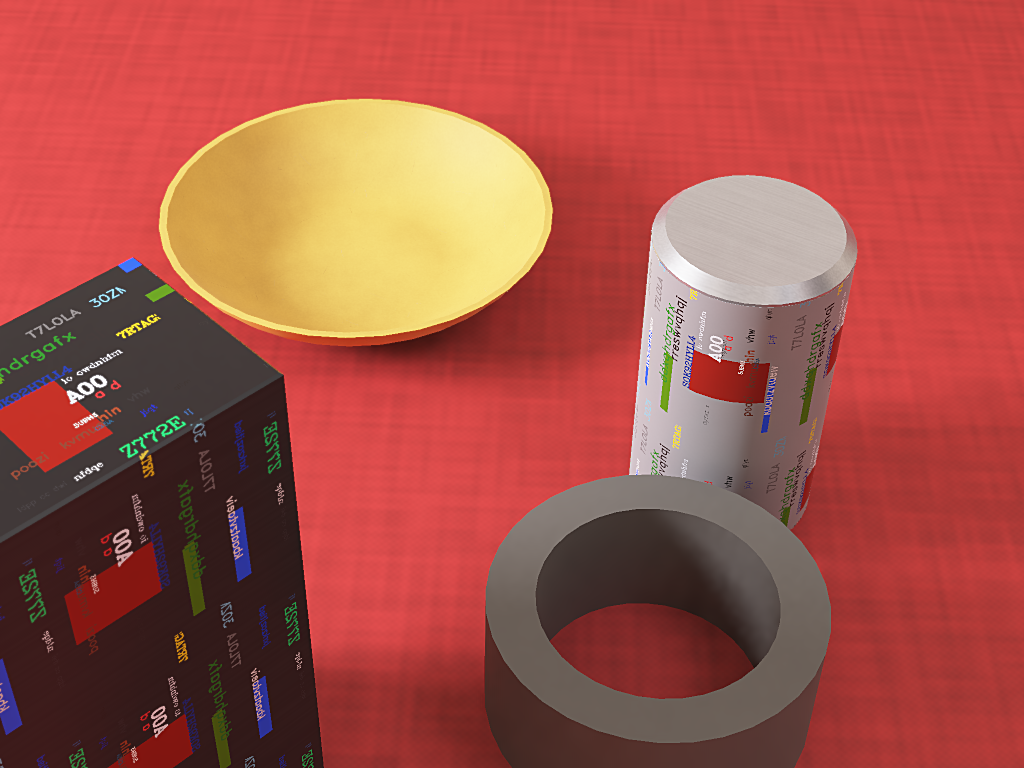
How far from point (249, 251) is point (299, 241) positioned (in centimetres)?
2.2

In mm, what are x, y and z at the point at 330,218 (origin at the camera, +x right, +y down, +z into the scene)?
(-79, -72, 735)

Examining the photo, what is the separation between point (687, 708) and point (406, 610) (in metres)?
0.124

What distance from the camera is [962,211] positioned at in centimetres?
75.3

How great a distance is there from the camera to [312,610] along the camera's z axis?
0.580 meters

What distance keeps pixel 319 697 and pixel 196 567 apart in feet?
0.456

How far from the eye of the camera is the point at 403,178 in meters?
0.747

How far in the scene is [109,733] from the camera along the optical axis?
43.7cm

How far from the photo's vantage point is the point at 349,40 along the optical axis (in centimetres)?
84.8

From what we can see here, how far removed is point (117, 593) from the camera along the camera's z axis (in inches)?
16.15

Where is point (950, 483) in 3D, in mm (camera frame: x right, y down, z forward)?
(163, 37, 630)

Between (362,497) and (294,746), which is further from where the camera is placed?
(362,497)

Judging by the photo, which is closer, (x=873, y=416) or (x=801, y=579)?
(x=801, y=579)

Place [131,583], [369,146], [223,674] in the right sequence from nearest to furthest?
[131,583]
[223,674]
[369,146]

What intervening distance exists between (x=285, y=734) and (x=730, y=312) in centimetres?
18.6

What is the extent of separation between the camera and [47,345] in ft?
1.373

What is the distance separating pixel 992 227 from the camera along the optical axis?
2.443ft
